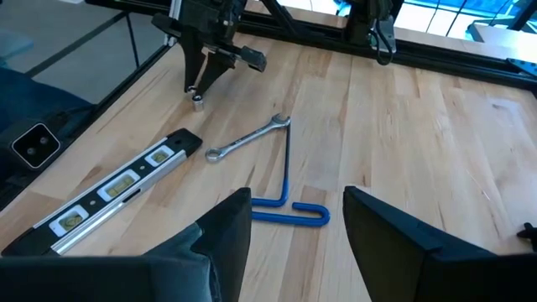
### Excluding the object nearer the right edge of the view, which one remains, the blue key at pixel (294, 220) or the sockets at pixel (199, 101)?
the sockets

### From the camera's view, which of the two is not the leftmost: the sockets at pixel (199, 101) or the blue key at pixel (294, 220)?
the blue key

